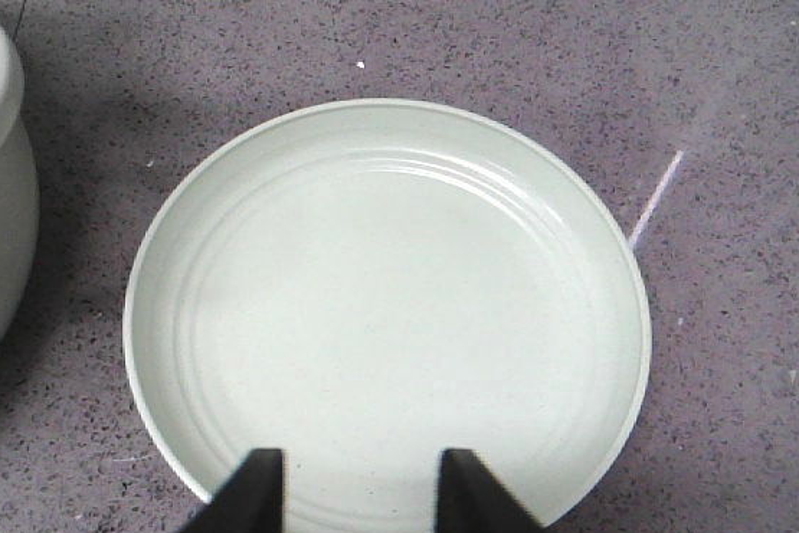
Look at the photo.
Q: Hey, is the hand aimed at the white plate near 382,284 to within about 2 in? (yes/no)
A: Yes
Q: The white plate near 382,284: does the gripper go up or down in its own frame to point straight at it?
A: down
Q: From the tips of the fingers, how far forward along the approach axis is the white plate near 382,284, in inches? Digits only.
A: 7.3
